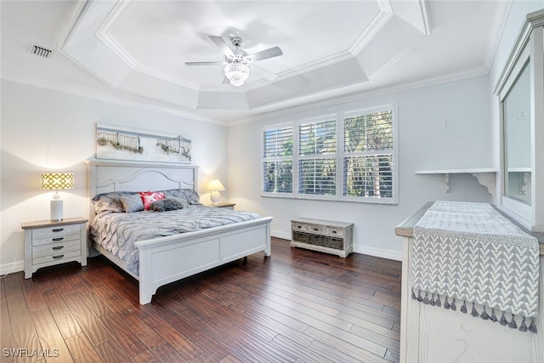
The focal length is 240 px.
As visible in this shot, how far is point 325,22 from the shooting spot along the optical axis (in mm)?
2463

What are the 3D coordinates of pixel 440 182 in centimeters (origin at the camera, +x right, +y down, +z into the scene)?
(222, 1, 317)

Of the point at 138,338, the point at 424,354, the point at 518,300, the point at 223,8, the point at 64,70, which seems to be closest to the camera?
the point at 518,300

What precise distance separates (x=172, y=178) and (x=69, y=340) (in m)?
3.17

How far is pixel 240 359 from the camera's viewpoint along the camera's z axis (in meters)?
1.63

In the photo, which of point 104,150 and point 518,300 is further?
point 104,150

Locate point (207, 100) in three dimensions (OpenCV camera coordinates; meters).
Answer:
(-1.19, -1.49, 4.46)

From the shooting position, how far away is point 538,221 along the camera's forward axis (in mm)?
1137

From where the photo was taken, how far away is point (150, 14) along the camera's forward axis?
2311 millimetres

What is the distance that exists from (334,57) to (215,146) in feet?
10.6

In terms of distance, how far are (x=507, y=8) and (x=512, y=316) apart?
7.36ft

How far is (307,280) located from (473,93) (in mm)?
3053

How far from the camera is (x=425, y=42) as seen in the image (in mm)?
2453

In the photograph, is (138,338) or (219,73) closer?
(138,338)

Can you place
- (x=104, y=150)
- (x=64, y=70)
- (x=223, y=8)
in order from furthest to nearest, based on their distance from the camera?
(x=104, y=150)
(x=64, y=70)
(x=223, y=8)

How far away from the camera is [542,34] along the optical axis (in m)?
1.20

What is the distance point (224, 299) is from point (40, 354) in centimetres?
135

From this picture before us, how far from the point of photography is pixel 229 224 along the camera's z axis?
3082 millimetres

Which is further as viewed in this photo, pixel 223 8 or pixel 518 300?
pixel 223 8

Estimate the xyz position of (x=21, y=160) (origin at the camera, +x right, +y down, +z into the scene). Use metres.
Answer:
(-3.28, -0.28, 3.16)

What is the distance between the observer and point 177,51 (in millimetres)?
2990

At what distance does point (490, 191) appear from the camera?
2676 mm

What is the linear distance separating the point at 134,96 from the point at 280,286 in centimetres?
370
